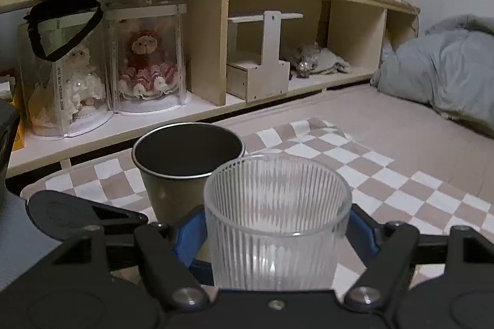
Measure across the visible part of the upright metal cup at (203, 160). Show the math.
True size ≈ 7.9 cm
Edge pixels: (144, 186), (244, 144)
Size in the image = sqrt((244 - 144)^2 + (186 - 144)^2) = 108 px
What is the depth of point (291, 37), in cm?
103.7
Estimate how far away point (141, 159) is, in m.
0.210
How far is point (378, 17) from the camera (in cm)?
100.6
